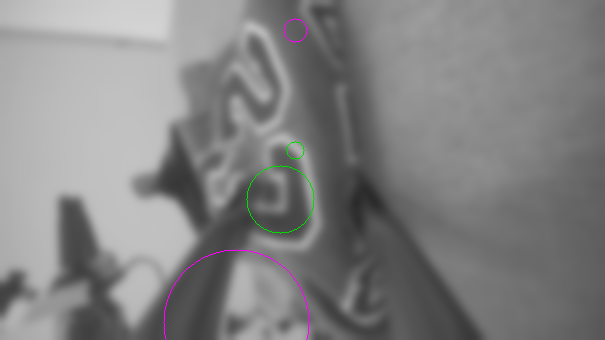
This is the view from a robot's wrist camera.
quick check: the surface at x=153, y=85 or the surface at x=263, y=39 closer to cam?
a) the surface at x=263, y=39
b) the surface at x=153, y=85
a) the surface at x=263, y=39
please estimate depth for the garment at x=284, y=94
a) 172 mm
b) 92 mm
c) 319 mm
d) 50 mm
b) 92 mm
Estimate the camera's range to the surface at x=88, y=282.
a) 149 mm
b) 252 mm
b) 252 mm
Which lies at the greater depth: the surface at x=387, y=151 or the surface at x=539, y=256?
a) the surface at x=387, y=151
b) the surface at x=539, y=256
a) the surface at x=387, y=151
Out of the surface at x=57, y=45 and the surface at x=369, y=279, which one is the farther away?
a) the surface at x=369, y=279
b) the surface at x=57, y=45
b) the surface at x=57, y=45
